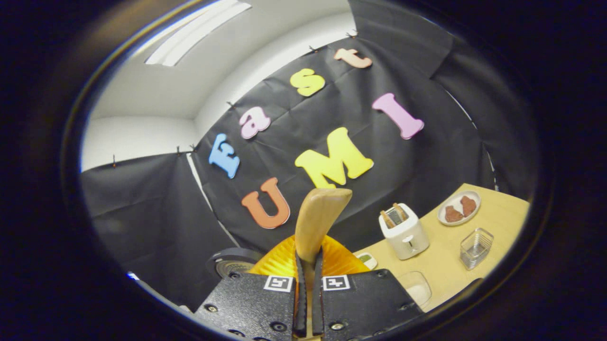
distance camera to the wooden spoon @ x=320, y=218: 0.093 metres
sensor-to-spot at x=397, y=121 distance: 0.655 metres
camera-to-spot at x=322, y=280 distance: 0.064 metres
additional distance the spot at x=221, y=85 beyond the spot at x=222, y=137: 0.443 metres
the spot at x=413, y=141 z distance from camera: 0.629 metres
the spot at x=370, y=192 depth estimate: 0.728 metres
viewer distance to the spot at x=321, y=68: 0.820 metres
